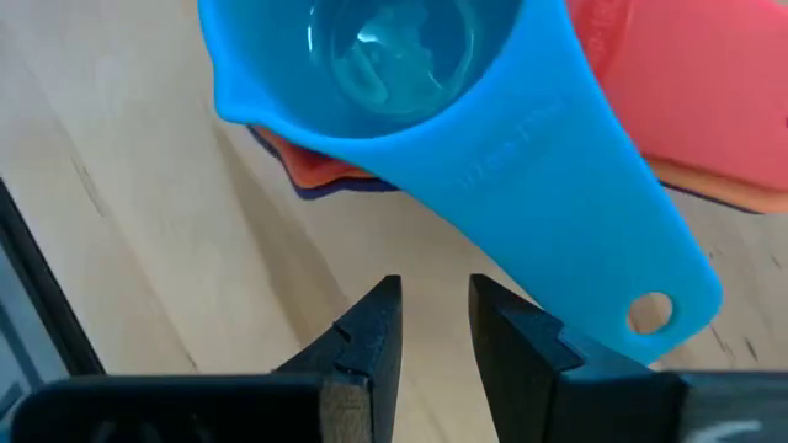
From the end effector fingertips to the teal handle at [580, 233] it is 43mm.
